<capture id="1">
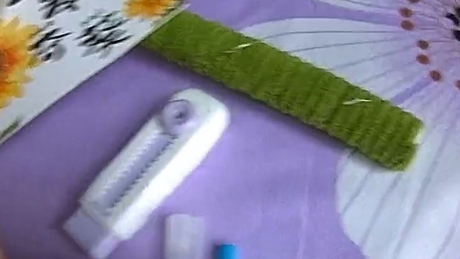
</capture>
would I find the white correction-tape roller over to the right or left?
left

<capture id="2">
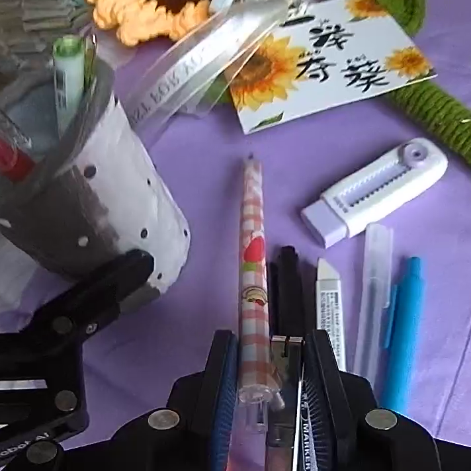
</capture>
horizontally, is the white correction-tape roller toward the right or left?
right

